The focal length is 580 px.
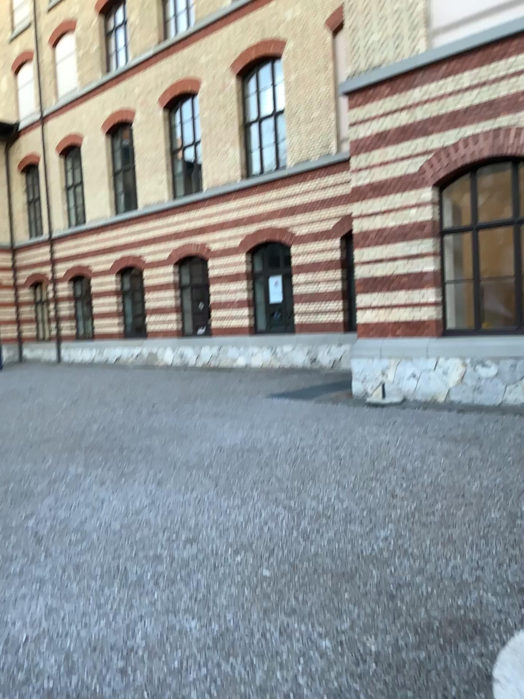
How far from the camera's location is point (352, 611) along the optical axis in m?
2.95

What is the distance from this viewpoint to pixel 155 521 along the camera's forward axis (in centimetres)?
437

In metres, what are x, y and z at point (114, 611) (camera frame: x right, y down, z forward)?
(-0.78, 1.44, 3.09)

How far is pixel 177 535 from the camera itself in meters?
4.09

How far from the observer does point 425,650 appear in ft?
8.49

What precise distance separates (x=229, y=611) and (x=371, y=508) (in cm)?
169

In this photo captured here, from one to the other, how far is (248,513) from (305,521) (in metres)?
0.48

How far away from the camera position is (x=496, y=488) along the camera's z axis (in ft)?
14.8

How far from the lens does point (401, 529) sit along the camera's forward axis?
3943mm

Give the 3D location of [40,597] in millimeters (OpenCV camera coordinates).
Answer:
(-1250, 1455, 3299)

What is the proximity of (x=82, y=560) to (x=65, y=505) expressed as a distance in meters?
1.14

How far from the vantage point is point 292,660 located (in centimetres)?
258

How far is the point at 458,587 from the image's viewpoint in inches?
123

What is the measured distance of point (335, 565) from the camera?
3.49 metres

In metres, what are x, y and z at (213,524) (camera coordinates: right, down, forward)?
(-0.35, 1.34, 4.26)
